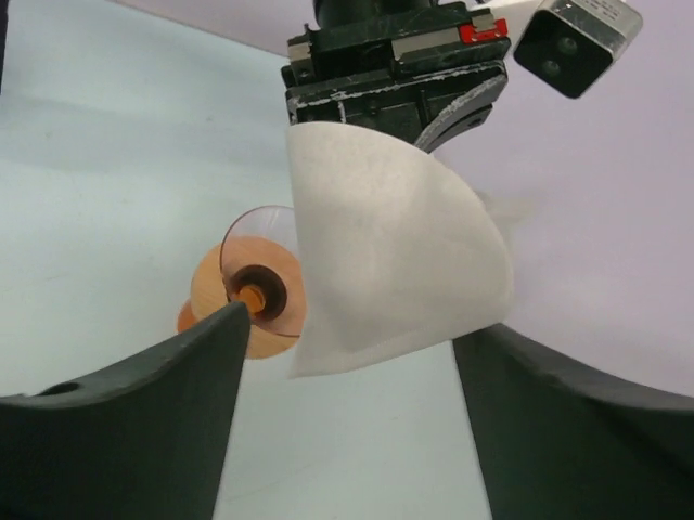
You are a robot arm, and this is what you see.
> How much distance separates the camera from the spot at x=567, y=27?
about 19.5 centimetres
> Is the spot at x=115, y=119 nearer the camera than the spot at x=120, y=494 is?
nope
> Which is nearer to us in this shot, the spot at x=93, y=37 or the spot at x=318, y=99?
the spot at x=318, y=99
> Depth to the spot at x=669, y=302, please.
about 54.1 centimetres
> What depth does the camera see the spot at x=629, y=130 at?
about 58.7 centimetres
